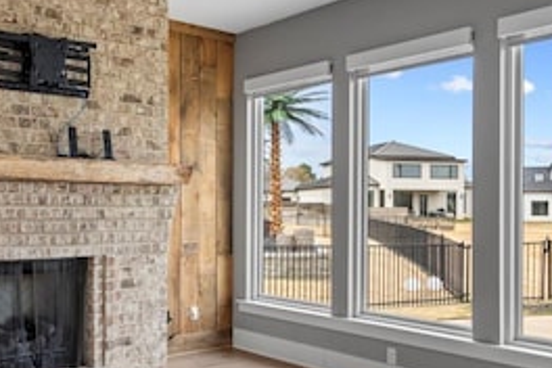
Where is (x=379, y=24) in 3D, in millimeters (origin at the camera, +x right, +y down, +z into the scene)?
(733, -1172, 5119)

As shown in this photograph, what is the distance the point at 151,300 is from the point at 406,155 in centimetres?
216

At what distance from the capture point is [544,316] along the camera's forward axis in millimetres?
4325

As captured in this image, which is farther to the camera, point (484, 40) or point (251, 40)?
point (251, 40)

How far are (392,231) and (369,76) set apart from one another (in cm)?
120

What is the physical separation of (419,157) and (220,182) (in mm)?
1971

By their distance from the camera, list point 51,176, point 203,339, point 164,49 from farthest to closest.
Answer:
point 203,339 > point 164,49 > point 51,176

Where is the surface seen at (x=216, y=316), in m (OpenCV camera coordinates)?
(-0.57, 1.24, 6.18)

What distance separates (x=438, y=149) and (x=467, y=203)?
1.53 ft

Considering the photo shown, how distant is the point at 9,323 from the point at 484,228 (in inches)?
123

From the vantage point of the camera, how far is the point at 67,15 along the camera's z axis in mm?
4412

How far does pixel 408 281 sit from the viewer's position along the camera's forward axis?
5126 mm

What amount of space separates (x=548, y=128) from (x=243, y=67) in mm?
2832

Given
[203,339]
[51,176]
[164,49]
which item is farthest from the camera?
[203,339]

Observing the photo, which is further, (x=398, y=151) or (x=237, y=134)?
(x=237, y=134)

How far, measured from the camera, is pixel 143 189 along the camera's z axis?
4761 millimetres

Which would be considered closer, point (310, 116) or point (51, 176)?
point (51, 176)

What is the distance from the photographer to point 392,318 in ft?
16.8

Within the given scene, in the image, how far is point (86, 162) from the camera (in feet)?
13.9

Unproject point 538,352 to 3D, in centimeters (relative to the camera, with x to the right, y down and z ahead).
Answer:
(153, 100, 420)

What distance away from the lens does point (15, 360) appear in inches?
164

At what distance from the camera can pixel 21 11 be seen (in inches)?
164

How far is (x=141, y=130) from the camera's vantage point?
15.8ft
